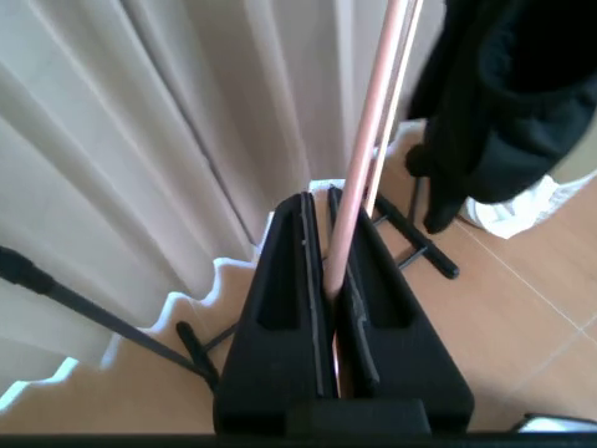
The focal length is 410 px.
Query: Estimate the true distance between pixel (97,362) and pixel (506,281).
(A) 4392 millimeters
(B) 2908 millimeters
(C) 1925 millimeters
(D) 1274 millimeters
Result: D
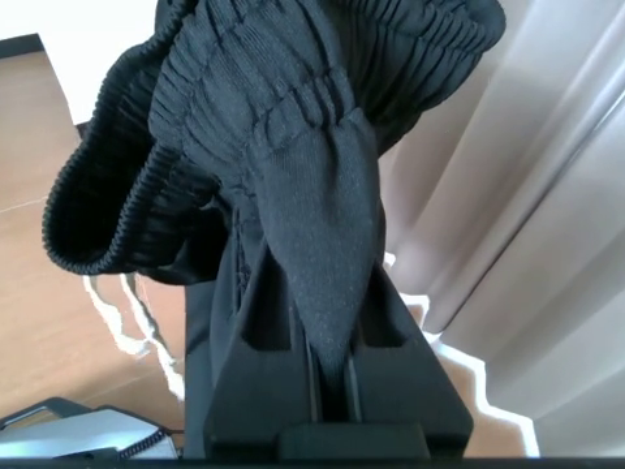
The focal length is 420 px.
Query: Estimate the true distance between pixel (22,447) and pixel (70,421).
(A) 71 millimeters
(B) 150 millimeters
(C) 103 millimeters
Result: C
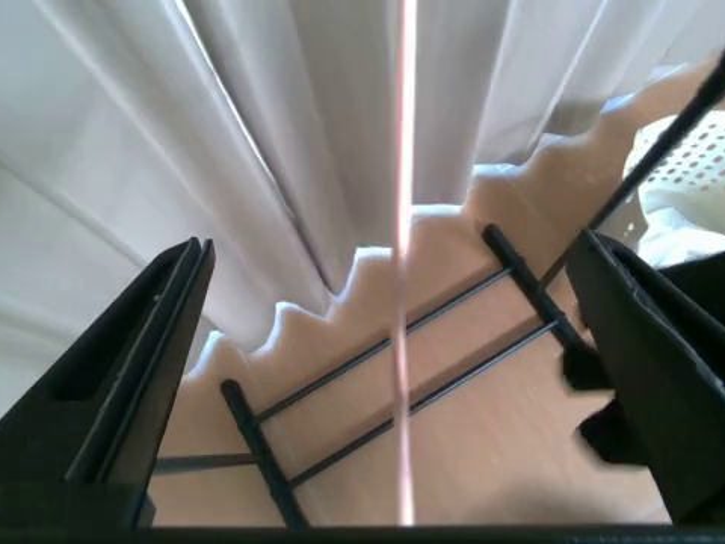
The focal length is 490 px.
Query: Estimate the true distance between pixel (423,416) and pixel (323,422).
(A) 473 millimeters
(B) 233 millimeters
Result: B
